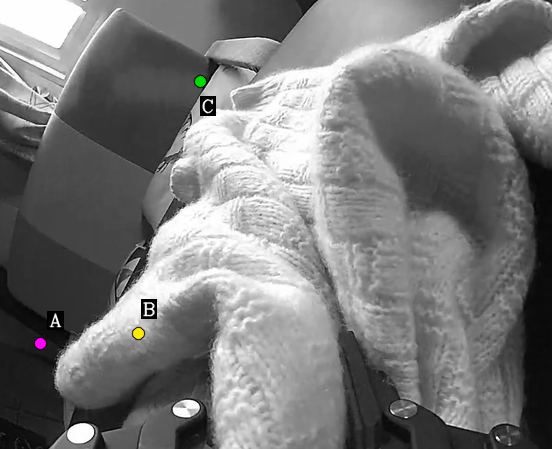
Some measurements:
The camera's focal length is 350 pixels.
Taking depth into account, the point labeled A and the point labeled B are 158.7 cm apart.
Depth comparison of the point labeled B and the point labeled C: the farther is the point labeled C.
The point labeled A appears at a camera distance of 124.0 cm.
